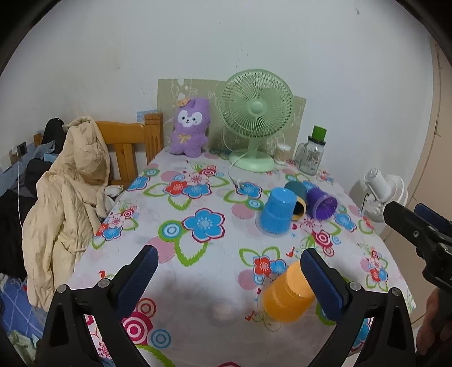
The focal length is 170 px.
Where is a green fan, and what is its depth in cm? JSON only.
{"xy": [256, 101], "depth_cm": 41.1}
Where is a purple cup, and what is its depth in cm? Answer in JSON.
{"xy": [322, 208], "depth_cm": 41.6}
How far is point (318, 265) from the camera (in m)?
0.08
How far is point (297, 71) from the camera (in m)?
0.51
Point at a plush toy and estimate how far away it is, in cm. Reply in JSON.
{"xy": [192, 116], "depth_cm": 56.4}
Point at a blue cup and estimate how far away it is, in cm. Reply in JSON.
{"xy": [275, 219], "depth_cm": 31.7}
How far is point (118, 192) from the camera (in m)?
0.63
